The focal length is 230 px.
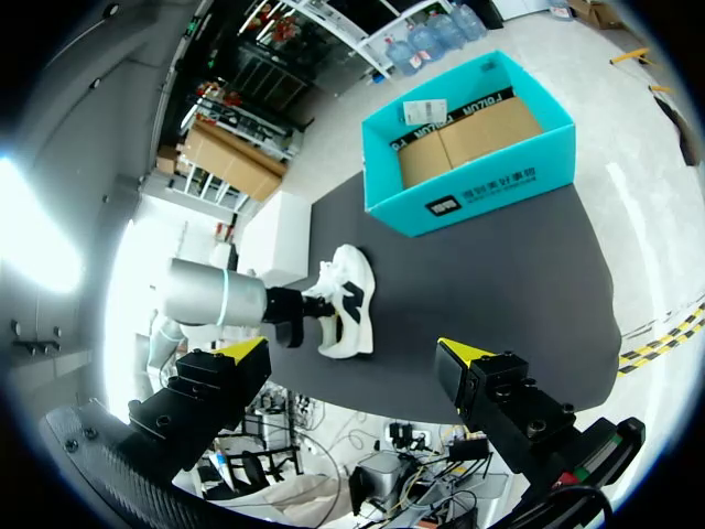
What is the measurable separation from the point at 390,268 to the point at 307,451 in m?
2.035

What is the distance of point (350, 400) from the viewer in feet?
1.724

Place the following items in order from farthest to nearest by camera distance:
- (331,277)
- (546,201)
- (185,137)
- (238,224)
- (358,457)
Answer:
(238,224) > (185,137) > (358,457) > (331,277) > (546,201)

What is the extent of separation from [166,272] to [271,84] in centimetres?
562.4

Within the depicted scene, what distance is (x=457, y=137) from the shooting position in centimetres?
48.2

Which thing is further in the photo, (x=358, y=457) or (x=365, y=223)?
(x=358, y=457)

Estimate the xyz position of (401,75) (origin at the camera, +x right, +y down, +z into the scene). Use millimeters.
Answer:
(545, -2063, 1987)

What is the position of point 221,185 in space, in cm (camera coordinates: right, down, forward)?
(-276.6, -154.6, 419.7)

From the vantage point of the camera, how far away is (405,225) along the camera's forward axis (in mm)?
472

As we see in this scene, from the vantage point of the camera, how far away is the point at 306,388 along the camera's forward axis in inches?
25.91

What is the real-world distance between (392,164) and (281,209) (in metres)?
0.420

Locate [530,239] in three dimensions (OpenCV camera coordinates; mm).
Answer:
(321, -35, 333)

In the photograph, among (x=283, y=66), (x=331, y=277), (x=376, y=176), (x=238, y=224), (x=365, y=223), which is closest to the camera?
(x=376, y=176)

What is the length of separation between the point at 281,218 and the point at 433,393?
688 mm

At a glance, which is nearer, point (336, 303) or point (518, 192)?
point (518, 192)

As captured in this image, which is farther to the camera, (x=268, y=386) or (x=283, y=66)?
(x=283, y=66)

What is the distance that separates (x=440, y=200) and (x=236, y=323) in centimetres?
41.2

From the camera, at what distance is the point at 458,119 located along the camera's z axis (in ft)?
1.578

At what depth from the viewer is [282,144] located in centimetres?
328.1

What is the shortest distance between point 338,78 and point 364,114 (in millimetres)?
1373

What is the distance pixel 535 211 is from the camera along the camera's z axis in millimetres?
331

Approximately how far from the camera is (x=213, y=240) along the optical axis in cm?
435.6

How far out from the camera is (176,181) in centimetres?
398.8
